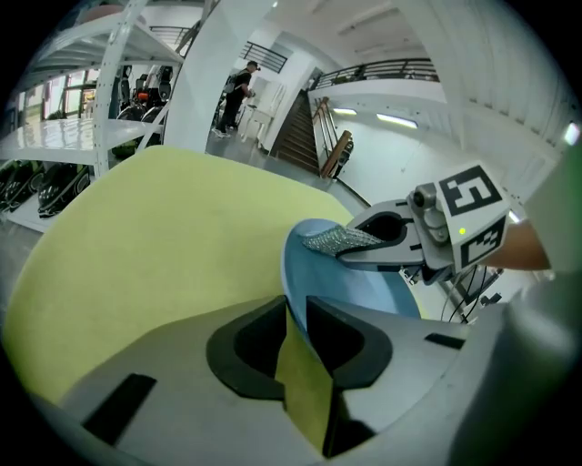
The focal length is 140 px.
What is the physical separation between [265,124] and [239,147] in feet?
3.30

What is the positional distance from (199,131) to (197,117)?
9.8 centimetres

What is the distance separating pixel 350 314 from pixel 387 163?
423.3 cm

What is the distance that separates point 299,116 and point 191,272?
4715mm

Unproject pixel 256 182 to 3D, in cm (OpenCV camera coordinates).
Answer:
(-9.1, -11.6, 31.3)

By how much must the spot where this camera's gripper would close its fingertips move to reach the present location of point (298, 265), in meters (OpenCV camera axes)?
(-0.004, -0.016, 0.036)

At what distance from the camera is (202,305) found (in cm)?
9.6

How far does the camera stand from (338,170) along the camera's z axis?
155.37 inches

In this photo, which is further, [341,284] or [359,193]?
[359,193]

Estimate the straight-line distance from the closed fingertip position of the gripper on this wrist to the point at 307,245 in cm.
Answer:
6.3

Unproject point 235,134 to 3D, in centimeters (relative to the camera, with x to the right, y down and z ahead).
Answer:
(-151.1, -245.0, 289.0)

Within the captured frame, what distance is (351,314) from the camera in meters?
0.07

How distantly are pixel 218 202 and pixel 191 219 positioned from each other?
0.194ft

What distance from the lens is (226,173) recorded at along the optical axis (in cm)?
27.6

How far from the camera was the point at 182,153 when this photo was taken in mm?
249

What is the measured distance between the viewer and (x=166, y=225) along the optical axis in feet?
0.41

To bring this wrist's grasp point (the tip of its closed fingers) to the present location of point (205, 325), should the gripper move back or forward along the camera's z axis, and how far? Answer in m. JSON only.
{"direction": "back", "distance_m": 0.053}

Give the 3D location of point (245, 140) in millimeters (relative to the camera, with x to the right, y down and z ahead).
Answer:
(-1132, -2097, 2748)

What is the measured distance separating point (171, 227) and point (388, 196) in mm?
3955

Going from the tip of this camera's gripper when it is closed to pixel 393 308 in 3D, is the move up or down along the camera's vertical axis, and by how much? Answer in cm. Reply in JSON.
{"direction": "down", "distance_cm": 6.0}

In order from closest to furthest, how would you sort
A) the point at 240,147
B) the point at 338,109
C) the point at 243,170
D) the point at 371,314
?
the point at 371,314 → the point at 243,170 → the point at 240,147 → the point at 338,109

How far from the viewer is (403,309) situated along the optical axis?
0.15 metres

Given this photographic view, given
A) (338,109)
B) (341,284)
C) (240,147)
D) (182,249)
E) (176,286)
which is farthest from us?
(338,109)

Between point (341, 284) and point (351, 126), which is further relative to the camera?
point (351, 126)

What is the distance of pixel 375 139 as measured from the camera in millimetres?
3227

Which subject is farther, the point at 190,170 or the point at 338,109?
the point at 338,109

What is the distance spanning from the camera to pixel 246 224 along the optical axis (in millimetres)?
198
